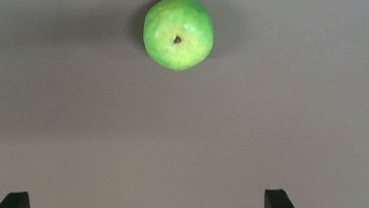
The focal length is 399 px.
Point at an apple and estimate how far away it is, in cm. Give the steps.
Position in the image: (177, 32)
Edges: (143, 32), (214, 32)
Apparent size = 214 - 143 = 71 px
Real size: about 7.5 cm
Distance from the camera = focal length * real size / apparent size = 399 * 7.5 / 71 = 42.1 cm
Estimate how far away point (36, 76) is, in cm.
50.3
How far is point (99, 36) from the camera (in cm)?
48.1
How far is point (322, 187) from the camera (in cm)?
57.1
